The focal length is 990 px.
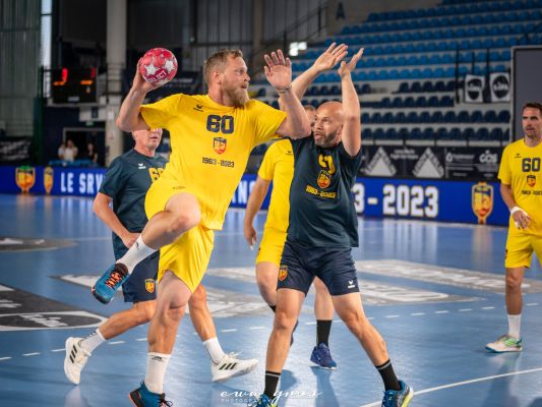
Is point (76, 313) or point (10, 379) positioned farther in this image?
point (76, 313)

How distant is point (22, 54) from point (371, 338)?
36783 mm

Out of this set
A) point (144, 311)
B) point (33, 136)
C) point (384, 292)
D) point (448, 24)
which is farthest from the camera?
point (33, 136)

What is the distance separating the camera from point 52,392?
7016 millimetres

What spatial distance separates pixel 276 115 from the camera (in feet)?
20.9

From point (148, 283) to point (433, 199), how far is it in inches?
646

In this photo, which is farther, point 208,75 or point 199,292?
point 199,292

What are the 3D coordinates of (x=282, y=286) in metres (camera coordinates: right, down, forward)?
(0.07, 0.54, 6.41)

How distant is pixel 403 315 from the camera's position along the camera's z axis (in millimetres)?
10499

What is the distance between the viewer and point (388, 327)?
982 cm

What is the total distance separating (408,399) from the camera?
253 inches

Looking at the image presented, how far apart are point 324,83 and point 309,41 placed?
4.24 m

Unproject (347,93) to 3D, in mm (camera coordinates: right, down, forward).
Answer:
(472, -683, 6136)

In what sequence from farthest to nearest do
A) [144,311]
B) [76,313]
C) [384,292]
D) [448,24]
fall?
[448,24]
[384,292]
[76,313]
[144,311]

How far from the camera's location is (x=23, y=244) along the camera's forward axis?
16737mm

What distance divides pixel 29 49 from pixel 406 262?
2896 centimetres

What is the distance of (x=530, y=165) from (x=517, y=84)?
973 centimetres

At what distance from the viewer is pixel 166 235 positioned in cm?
601

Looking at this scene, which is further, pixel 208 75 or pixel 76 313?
pixel 76 313

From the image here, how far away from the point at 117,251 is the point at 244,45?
33209 mm

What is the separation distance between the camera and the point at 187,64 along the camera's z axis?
41.7m

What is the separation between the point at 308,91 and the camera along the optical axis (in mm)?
32749

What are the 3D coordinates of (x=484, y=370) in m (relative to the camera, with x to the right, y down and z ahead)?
(1.71, 1.34, 7.94)
